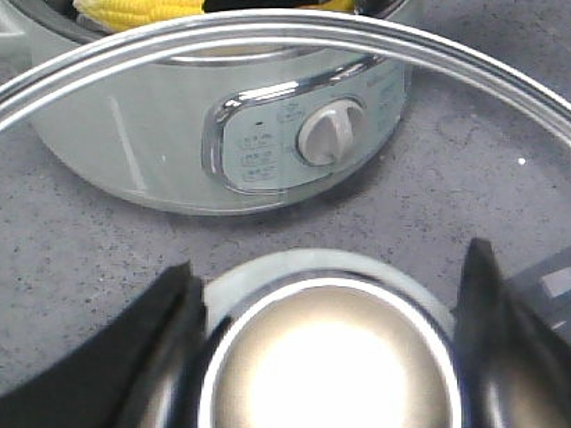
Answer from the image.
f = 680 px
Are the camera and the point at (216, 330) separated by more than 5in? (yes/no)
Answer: No
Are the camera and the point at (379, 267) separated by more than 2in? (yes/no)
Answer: Yes
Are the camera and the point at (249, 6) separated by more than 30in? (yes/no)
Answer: No
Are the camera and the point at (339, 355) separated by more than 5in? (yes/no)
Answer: No
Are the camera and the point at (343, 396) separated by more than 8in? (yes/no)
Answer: No
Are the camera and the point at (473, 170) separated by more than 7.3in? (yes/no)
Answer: Yes
